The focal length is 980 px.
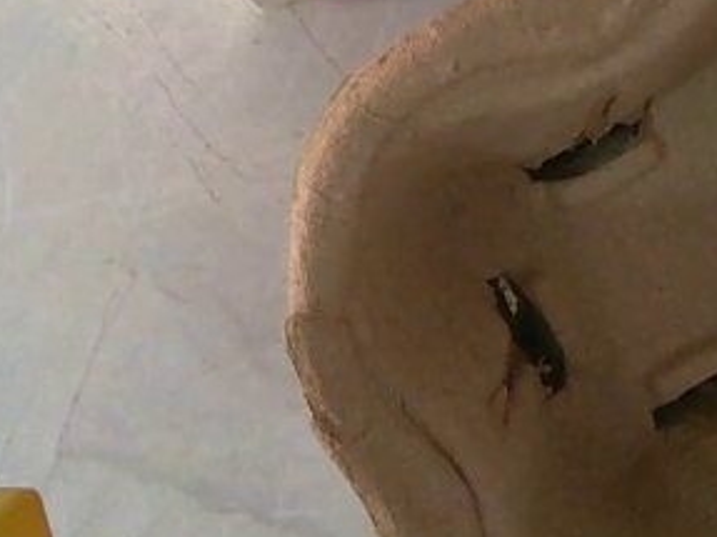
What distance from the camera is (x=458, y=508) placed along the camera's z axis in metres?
0.126

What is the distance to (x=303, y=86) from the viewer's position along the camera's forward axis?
0.204m

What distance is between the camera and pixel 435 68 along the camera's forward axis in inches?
4.48

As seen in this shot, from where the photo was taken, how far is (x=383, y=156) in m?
0.118

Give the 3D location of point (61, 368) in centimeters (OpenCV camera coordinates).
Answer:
(-6.2, 2.1, 21.4)

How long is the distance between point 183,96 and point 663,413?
0.370 ft

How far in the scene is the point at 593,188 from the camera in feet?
0.519

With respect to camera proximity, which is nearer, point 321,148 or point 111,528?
point 321,148

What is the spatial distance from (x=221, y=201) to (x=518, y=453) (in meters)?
0.094

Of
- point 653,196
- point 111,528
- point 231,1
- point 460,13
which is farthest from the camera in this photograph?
point 111,528

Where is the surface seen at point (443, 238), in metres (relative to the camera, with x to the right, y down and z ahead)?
(0.013, -0.005, 0.147)

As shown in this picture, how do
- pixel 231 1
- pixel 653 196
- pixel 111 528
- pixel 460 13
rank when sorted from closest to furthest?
pixel 460 13 < pixel 653 196 < pixel 231 1 < pixel 111 528

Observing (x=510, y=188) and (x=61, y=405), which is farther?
(x=61, y=405)

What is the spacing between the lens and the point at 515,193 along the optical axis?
158 millimetres

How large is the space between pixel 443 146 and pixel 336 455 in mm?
41

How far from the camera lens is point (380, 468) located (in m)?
0.122

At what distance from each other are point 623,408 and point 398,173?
7.1cm

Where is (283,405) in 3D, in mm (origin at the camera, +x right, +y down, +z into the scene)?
(-16, 29, 216)

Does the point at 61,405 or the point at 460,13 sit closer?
the point at 460,13

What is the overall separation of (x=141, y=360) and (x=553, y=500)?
10.0cm

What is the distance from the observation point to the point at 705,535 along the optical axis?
0.490 ft

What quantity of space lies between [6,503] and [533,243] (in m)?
0.096

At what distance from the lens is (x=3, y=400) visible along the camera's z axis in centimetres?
21.5
